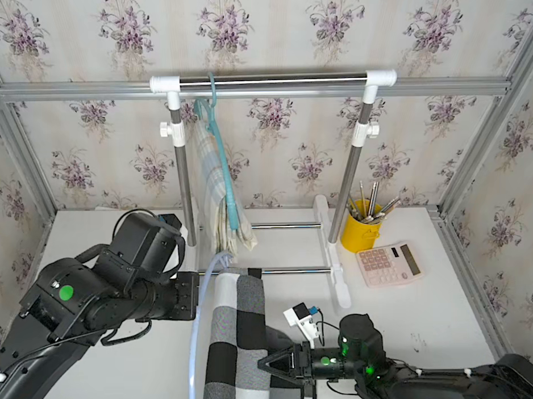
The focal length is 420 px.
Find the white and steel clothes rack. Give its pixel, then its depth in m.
(171, 87), 0.739 m
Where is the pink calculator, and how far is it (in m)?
(396, 263), 1.080 m
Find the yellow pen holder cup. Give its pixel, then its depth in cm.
(361, 227), 105.5 cm
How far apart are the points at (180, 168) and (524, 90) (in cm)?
81.4
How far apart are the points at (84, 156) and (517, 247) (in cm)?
113.1
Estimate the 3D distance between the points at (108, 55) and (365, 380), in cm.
85.9
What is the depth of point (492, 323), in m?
1.05
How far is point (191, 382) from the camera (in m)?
0.63
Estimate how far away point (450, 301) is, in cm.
103.9
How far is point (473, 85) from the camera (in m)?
0.96
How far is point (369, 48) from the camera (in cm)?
93.6
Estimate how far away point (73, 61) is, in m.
0.94
